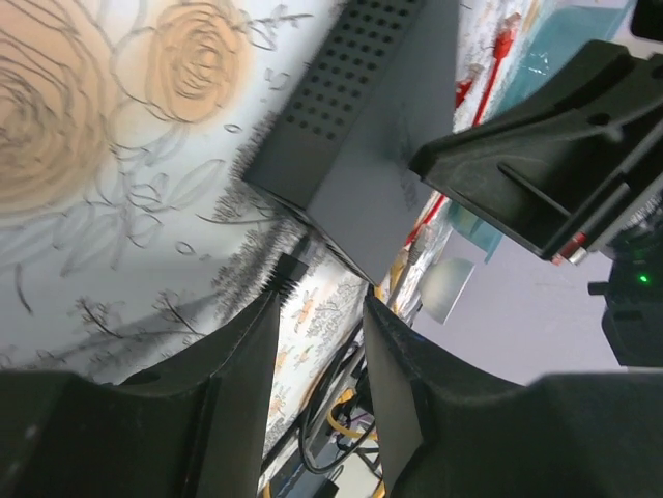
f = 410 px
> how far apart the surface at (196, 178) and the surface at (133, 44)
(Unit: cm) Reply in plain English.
roughly 3.8 centimeters
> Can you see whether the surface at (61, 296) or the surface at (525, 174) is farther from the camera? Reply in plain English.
The surface at (525, 174) is farther.
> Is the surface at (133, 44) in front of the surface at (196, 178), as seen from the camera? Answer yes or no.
yes
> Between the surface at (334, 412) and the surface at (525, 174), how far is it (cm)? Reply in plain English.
Just about 42.3 centimeters.
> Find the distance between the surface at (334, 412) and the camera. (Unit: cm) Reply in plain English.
That's 51.9 centimeters.
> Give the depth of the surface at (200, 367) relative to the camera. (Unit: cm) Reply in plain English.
Looks like 7.9 centimeters.
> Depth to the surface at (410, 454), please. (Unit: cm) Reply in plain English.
6.9 centimeters, roughly.
